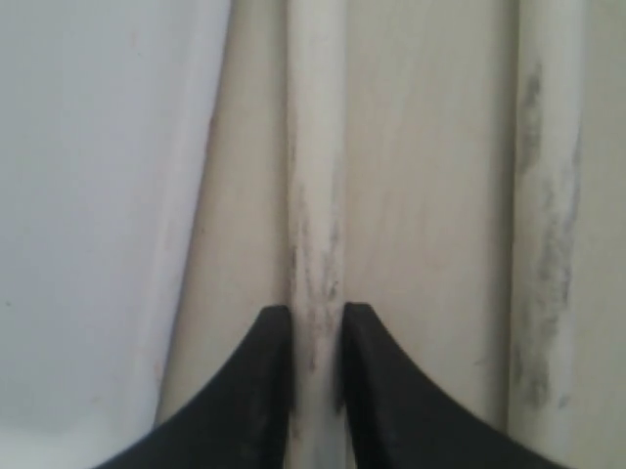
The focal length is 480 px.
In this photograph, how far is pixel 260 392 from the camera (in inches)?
3.08

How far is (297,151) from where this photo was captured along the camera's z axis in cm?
10.4

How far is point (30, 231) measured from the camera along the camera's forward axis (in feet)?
0.392

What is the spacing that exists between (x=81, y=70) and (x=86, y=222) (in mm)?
36

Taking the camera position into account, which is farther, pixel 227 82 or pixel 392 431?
pixel 227 82

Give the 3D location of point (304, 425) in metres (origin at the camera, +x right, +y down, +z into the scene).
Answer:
(-0.001, 0.047, 0.108)

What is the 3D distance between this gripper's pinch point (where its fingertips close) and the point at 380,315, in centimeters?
1.7

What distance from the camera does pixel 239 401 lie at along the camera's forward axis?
0.249 ft

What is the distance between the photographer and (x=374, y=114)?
0.116m

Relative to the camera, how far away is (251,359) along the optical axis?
8.9 cm

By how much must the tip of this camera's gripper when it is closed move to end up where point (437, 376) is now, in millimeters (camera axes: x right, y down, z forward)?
(31, 10, 5)

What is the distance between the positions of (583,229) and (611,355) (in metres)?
0.033

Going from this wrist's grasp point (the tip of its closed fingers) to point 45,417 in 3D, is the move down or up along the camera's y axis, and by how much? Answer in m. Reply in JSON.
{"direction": "down", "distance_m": 0.021}

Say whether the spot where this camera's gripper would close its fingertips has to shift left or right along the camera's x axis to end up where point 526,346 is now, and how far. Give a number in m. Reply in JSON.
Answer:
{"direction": "right", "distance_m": 0.050}

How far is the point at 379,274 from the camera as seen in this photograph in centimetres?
11.8

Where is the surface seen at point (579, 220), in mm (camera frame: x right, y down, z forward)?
(65, 2, 118)

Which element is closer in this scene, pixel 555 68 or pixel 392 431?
pixel 392 431

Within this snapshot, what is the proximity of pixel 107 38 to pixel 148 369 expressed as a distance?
82 mm

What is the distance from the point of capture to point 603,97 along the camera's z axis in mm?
120

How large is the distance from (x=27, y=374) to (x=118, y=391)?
0.024 m

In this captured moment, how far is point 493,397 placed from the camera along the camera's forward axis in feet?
0.405

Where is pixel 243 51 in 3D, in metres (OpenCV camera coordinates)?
(-0.017, -0.040, 0.119)

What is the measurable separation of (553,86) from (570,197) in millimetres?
26

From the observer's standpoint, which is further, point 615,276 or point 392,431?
point 615,276

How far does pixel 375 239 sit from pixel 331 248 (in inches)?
0.68
